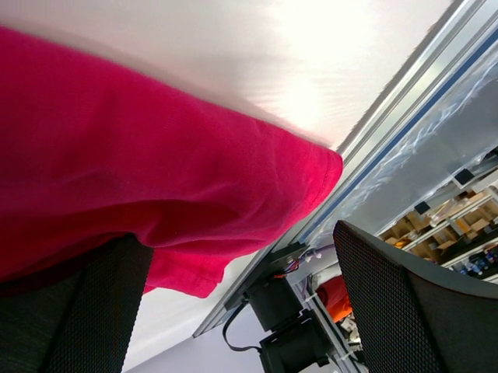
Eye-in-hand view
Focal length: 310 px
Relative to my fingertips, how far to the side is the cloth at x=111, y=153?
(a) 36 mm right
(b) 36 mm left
(b)
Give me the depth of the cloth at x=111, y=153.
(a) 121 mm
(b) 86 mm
(b)
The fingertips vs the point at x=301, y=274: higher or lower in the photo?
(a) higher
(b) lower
(a)
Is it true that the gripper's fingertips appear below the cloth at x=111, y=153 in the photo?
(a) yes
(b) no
(a)
